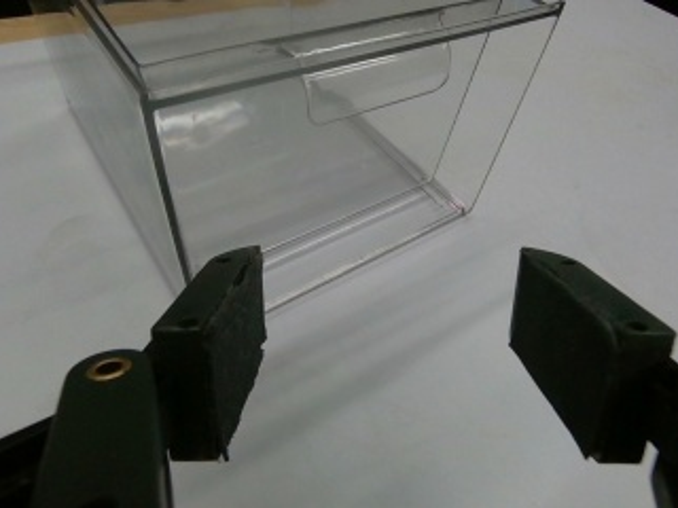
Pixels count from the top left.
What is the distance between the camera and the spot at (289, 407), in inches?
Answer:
~6.9 inches
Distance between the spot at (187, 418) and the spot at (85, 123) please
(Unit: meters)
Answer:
~0.230 meters
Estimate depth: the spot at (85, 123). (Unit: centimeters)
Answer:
~24.8 centimeters
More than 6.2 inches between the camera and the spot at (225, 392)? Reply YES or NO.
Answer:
NO
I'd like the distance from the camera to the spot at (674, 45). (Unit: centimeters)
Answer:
~44.3 centimeters
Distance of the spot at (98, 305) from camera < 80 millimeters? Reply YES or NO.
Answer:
NO
